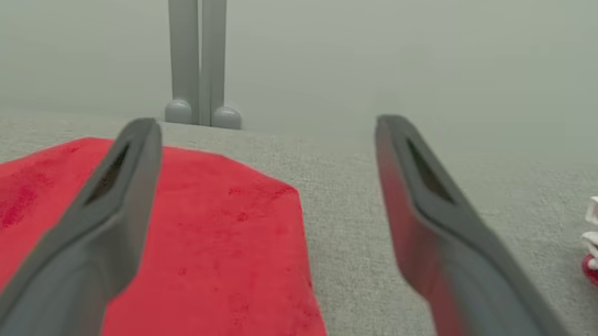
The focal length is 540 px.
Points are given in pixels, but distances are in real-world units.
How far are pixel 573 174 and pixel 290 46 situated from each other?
37.0 cm

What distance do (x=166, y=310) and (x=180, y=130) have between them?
0.234 m

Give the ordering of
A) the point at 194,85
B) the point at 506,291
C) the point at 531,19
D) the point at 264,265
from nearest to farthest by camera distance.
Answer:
the point at 506,291 → the point at 264,265 → the point at 531,19 → the point at 194,85

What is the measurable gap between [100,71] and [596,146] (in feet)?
2.217

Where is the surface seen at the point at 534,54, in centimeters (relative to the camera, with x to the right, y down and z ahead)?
(29.0, -14.2, 68.3)

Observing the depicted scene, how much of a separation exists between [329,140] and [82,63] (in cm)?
44.4

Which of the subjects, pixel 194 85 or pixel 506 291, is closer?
pixel 506 291

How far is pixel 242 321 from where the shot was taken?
0.242 metres

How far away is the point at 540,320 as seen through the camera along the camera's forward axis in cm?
7.1

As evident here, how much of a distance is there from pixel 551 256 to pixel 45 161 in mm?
296

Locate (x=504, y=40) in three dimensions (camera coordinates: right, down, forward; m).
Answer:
(0.250, -0.159, 0.673)

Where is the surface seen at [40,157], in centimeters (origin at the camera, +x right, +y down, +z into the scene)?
(-14.8, -0.6, 30.0)

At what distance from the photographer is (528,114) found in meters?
0.727

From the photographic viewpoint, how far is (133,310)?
0.782 feet

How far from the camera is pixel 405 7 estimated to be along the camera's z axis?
65.5 cm

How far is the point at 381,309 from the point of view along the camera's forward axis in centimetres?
28.7

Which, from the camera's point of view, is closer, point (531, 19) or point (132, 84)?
point (531, 19)

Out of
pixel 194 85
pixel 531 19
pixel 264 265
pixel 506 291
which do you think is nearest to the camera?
pixel 506 291

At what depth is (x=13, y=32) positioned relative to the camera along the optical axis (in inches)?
27.82

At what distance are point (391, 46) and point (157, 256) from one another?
502mm

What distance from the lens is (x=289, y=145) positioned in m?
0.435

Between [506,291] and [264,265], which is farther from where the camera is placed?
[264,265]

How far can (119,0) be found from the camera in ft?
2.215
